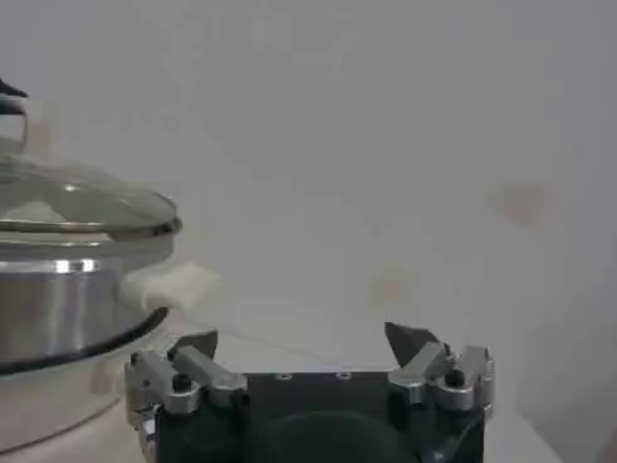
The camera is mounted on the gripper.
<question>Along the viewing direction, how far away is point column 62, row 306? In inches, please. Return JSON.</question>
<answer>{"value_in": 9.0}</answer>
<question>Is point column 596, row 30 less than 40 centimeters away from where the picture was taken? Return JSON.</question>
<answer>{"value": false}</answer>
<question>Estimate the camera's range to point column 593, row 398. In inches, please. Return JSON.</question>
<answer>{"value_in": 25.0}</answer>
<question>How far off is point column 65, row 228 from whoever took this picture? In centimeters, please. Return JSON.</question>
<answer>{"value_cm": 22.8}</answer>
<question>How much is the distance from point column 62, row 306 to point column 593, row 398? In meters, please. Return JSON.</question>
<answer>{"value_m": 0.729}</answer>
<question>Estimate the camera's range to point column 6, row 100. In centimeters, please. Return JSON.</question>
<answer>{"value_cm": 32.1}</answer>
